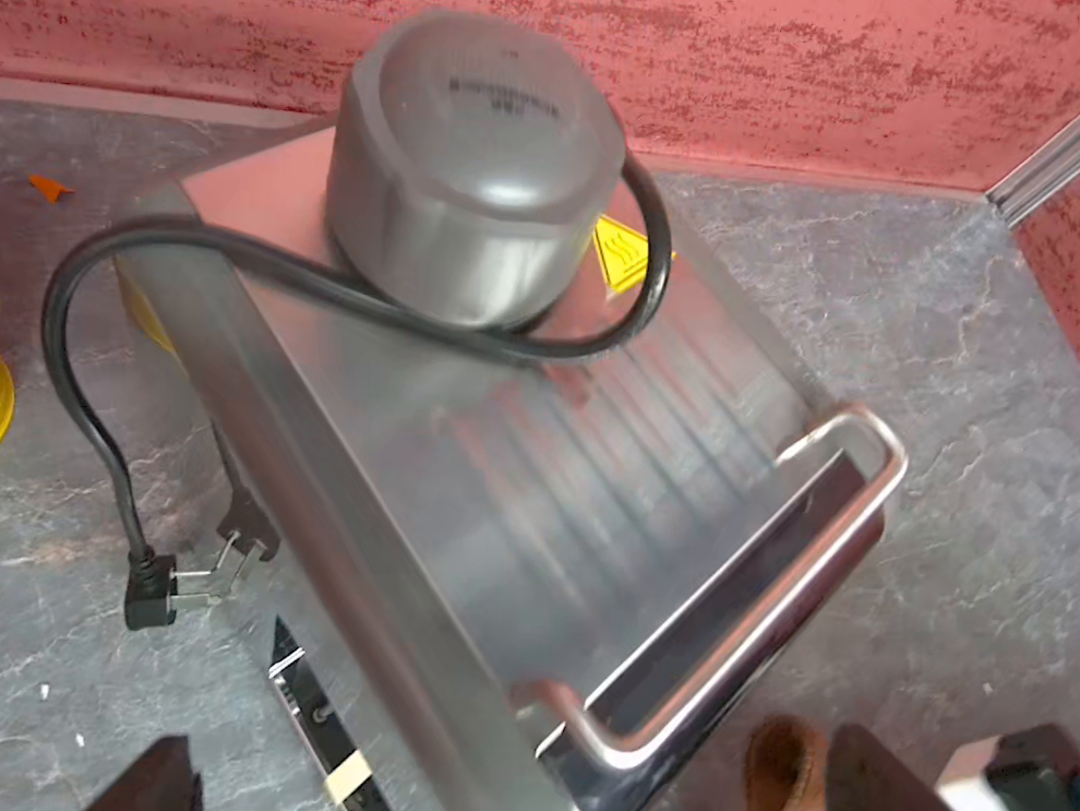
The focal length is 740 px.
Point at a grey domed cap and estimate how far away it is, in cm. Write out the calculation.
Location: (479, 148)
Edge pixels: (340, 117), (596, 219)
Span in the image = sqrt((596 - 340)^2 + (219 - 117)^2) = 276 px
Actual span: about 6.6 cm
Depth = focal length * actual span / span in the image = 740 * 6.6 / 276 = 17.7 cm
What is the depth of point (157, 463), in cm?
43.0
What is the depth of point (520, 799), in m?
0.158
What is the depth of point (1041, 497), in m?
0.629
